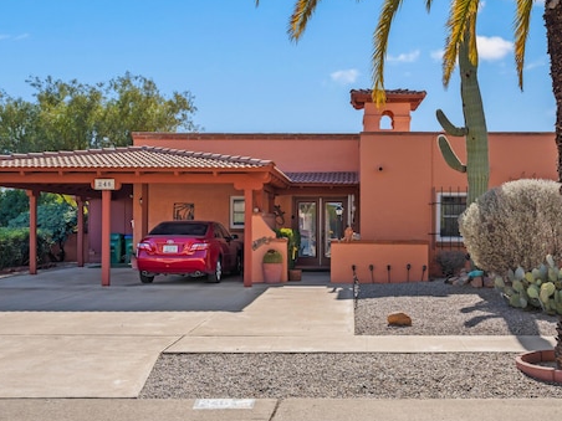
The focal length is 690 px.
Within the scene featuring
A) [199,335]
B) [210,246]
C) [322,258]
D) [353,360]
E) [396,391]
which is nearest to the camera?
[396,391]

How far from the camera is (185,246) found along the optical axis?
15819 millimetres

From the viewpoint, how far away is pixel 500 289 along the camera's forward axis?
11824 mm

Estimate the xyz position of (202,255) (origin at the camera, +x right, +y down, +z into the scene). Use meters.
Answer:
(-1.81, 1.03, 15.89)

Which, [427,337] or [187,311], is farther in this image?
[187,311]

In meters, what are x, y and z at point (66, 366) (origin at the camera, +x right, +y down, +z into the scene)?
(-2.39, 1.75, 7.78)

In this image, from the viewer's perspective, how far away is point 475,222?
40.4ft

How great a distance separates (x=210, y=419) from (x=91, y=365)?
2.43 m

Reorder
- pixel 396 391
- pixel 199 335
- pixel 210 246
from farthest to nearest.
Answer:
1. pixel 210 246
2. pixel 199 335
3. pixel 396 391

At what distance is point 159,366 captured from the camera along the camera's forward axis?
7.71 m

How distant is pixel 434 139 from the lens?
1833 cm

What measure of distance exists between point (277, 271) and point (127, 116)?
78.8 feet

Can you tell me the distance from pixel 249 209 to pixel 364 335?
7.09 metres

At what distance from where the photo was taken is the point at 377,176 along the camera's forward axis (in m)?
18.6

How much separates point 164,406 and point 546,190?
8216 mm

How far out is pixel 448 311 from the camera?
36.6 feet

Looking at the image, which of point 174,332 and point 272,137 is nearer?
point 174,332

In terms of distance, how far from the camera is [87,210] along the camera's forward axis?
1055 inches

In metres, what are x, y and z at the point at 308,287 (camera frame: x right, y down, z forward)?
(0.65, 1.78, 15.83)

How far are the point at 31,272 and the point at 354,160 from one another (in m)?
10.4

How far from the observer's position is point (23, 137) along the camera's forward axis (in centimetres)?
3759

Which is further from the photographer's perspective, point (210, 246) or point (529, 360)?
point (210, 246)

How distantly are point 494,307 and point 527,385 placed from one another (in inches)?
189
